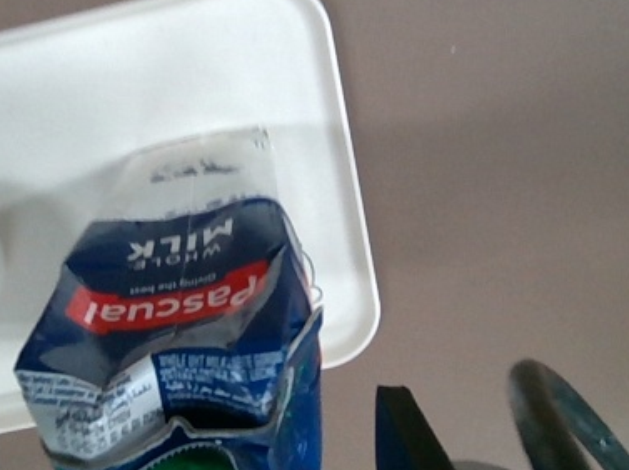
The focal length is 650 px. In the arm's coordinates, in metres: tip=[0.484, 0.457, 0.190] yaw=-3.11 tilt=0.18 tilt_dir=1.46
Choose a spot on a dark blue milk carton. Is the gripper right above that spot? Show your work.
Dark blue milk carton: pixel (169, 360)
Spot straight below the gripper: (185, 399)
Error right in the picture ≈ -0.004 m
Error up in the picture ≈ 0.014 m
Picture right, in the arm's axes = (cos(yaw), sin(yaw)) = (cos(-3.11), sin(-3.11)) = (-1.000, -0.032)
Picture up, in the arm's axes = (-sin(yaw), cos(yaw)) = (0.032, -1.000)
Move = error right * picture right + error up * picture up = -0.004 * (-1.000, -0.032) + 0.014 * (0.032, -1.000) = (0.004, -0.014) m
Goal = tip + move = (0.484, 0.457) + (0.004, -0.014) = (0.488, 0.443) m
Distance to move = sqrt(0.004^2 + (-0.014)^2) = 0.015 m
Lined up (within 0.02 m)? 0.015 < 0.02, so yes
